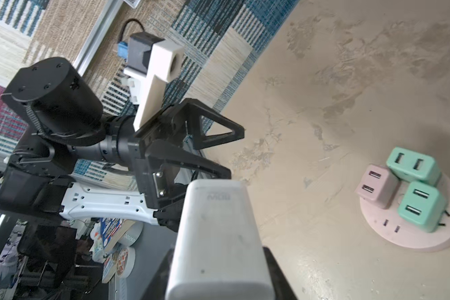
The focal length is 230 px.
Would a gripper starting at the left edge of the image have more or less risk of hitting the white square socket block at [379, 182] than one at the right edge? Less
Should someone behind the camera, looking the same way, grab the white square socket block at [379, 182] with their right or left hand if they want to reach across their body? Left
